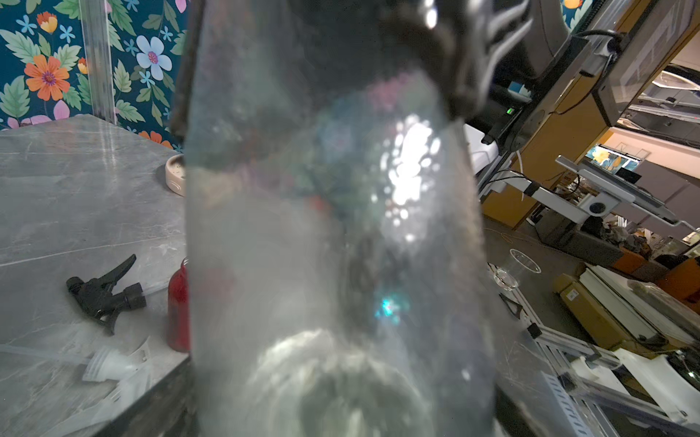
Question: Now determine: the surface at (x=512, y=117) or the surface at (x=94, y=137), which is farther from the camera?
Answer: surface at (x=94, y=137)

Question: Now determine: the surface at (x=102, y=220) or the surface at (x=147, y=199), which is farther from the camera?
Answer: surface at (x=147, y=199)

Question: Now determine: the surface at (x=100, y=312) or the surface at (x=62, y=71), which is farther from the camera?
Answer: surface at (x=62, y=71)

Question: I'd like the distance from the camera to the surface at (x=67, y=20). I need it in inches. Leave out the unit.
Answer: 20.9

Question: What's the distance between the surface at (x=147, y=199) and the surface at (x=94, y=137)? I need it in inches. Leave out the unit.
Answer: 10.2

Question: Please give distance of the surface at (x=100, y=312) from the surface at (x=512, y=117). I need it in inches. Leave out the unit.
Answer: 23.3

